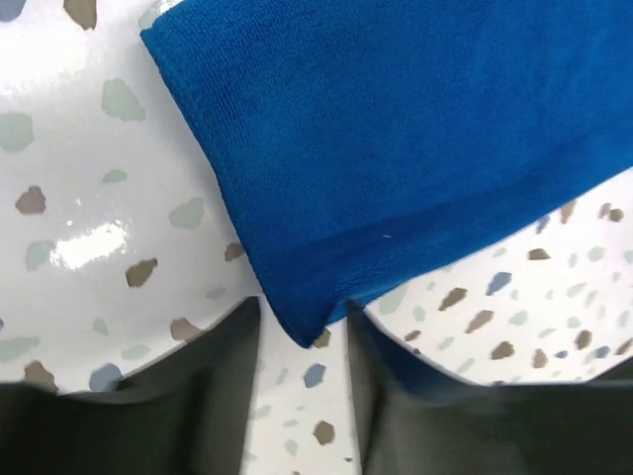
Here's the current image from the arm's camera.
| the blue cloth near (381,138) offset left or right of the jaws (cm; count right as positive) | 3.2 |
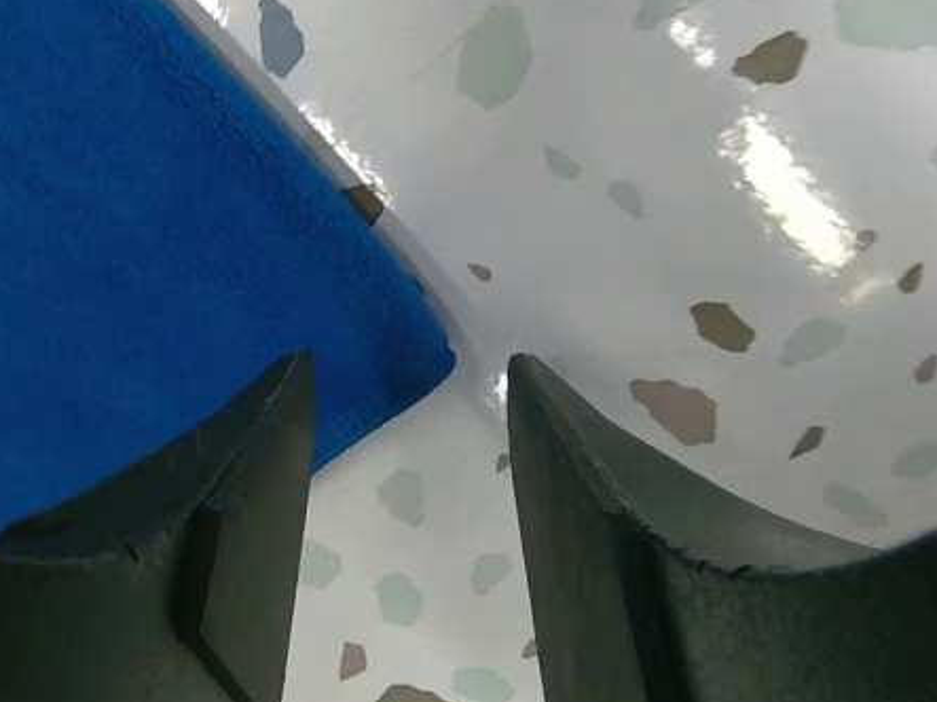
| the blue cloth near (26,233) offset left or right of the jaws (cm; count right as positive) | -8.5 |
